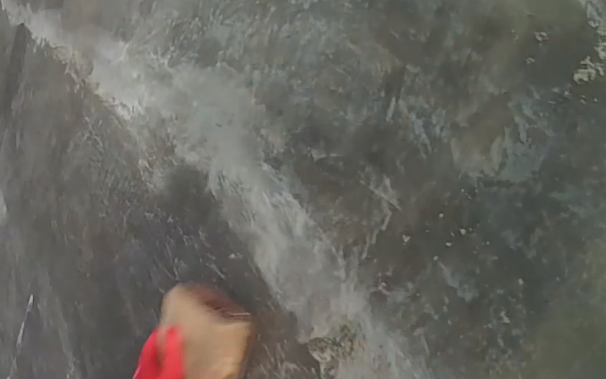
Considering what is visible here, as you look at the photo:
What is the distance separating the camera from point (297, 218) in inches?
15.54

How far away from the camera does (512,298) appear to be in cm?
27.4

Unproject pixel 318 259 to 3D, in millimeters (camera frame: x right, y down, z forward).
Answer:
(14, 60, 377)

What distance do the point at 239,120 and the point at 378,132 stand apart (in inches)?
6.22

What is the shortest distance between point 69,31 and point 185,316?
2.046 ft

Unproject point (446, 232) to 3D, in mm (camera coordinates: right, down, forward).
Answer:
(110, 28, 310)

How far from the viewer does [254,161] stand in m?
0.424

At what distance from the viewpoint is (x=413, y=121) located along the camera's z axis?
329 mm

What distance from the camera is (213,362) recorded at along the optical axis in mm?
391

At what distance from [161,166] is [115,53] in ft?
0.730

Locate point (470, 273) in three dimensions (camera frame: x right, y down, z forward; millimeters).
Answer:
(127, 54, 298)

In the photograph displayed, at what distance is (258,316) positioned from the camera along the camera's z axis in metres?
0.414

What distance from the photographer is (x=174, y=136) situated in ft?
1.656

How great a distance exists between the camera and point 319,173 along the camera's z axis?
381 millimetres

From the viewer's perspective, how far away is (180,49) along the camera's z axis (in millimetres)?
504
